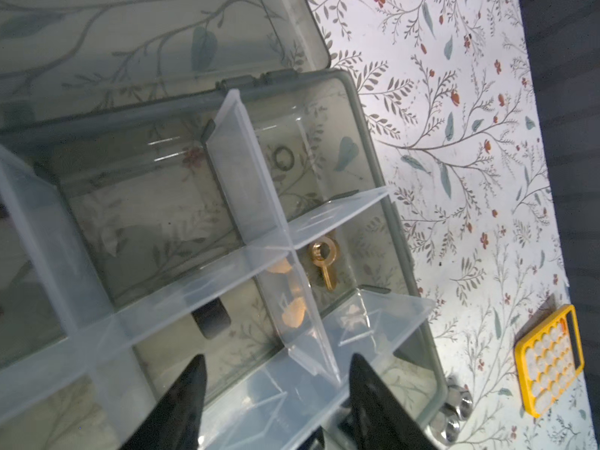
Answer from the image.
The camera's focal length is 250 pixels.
**Question:** Measure the straight-line distance from point (374, 264) to point (431, 159). Answer in centimetres. Answer in JSON.
**Answer:** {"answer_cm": 14.5}

**Question:** Estimate the distance between the camera and point (32, 416). Answer in centimetres. Answer in JSON.
**Answer:** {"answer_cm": 9.7}

**Question:** Now determine: point (492, 82) or point (301, 166), which is farther from the camera? Answer in JSON.
**Answer:** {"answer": "point (492, 82)"}

**Question:** which one is more distant point (431, 159) or point (190, 222)
Answer in JSON.
**Answer:** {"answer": "point (431, 159)"}

**Question:** What's the camera's distance to point (265, 300) (centimetres)? Answer in JSON.
**Answer:** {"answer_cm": 15.4}

**Question:** Depth to point (374, 264), please. Answer in centimetres. Answer in JSON.
**Answer:** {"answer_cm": 17.5}

